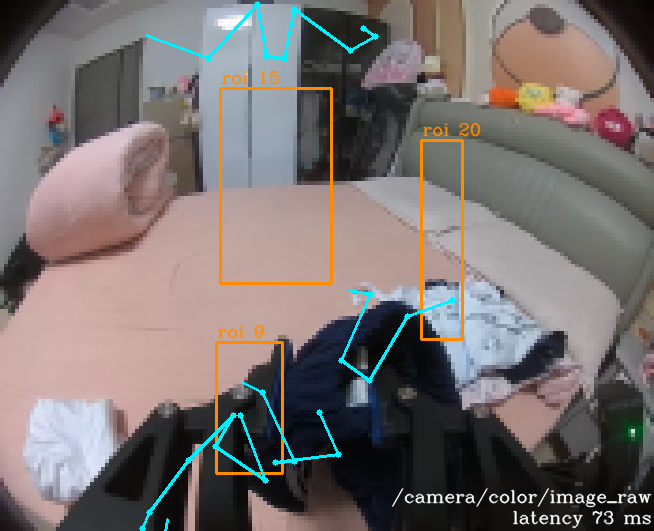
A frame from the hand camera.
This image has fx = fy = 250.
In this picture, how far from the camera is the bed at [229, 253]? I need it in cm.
around 66.8 cm
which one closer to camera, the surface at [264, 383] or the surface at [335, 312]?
the surface at [264, 383]
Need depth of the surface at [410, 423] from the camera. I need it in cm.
around 6.6 cm
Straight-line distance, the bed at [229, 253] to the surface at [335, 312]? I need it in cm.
around 35.8 cm
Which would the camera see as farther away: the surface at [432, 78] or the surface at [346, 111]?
the surface at [346, 111]
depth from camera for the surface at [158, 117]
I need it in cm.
around 134.3 cm
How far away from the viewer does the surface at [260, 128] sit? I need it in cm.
around 163.5 cm
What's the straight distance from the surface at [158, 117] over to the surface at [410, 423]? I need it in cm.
around 224.8 cm
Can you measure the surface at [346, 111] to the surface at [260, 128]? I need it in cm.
around 71.9 cm
